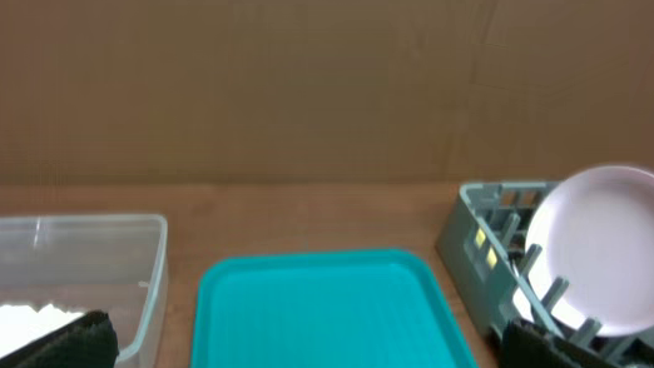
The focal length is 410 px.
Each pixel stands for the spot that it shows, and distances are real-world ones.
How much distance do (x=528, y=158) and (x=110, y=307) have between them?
2.326 ft

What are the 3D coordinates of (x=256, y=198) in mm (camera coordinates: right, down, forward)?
(-118, 24, 669)

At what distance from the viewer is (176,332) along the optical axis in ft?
1.50

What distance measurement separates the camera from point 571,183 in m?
0.51

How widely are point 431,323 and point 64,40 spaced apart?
608 mm

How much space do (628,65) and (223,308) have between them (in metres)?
0.71

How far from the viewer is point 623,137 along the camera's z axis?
2.455 feet

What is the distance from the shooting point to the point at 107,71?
568mm

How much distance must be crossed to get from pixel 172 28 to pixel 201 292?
1.153 ft

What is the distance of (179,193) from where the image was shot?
0.67 m

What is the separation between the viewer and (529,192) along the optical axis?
23.25 inches

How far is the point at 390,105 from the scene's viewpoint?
651 mm

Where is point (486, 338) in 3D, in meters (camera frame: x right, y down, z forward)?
(0.191, 0.185, 0.490)

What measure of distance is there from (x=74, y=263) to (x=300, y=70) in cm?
39.6

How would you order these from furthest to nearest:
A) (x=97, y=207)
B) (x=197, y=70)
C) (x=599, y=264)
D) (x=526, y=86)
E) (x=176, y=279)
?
(x=526, y=86) > (x=97, y=207) > (x=197, y=70) > (x=176, y=279) > (x=599, y=264)

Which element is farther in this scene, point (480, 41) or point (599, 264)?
point (480, 41)

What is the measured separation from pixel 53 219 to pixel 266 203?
0.30 m

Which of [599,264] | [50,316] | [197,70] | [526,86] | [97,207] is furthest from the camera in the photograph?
[526,86]

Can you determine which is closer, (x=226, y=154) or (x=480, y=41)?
(x=480, y=41)

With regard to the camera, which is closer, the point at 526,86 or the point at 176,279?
the point at 176,279

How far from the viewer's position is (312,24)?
561 mm

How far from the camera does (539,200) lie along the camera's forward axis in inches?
23.41

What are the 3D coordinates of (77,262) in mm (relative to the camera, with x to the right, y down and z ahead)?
(-309, 97, 486)
